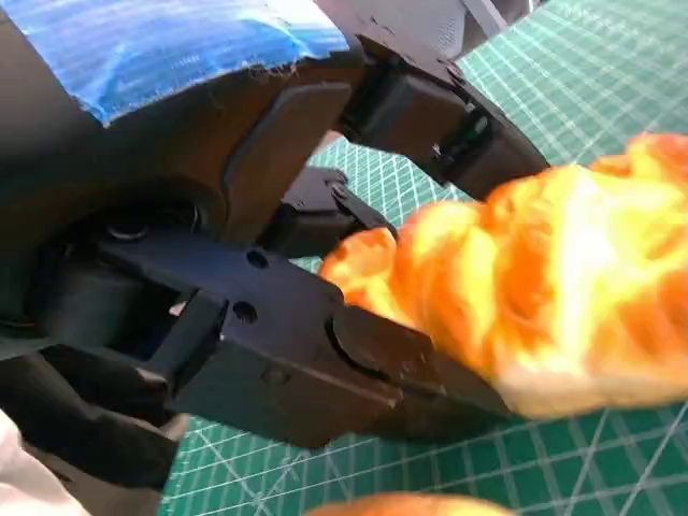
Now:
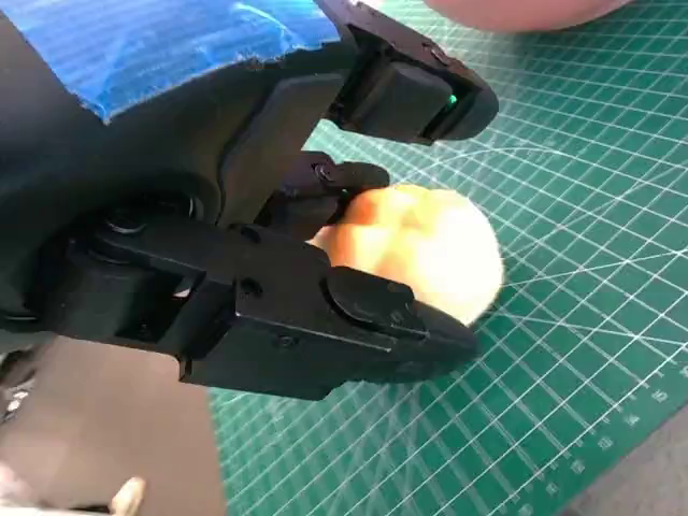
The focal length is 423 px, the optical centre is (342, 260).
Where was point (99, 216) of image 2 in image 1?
on the gripper
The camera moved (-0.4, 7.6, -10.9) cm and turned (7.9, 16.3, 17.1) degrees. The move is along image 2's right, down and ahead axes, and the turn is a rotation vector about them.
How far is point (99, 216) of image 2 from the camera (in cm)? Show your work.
Match in image 1: it moves with the camera, so can't triangulate
Depth by eye ≈ 5.8 cm
